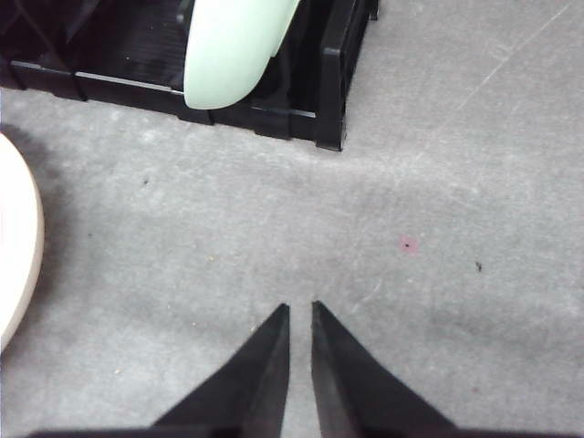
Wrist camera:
Locate a plate with one point. [16, 247]
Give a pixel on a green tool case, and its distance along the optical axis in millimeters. Not in the image.
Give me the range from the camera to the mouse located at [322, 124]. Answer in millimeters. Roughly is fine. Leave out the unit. Can't see any mouse.
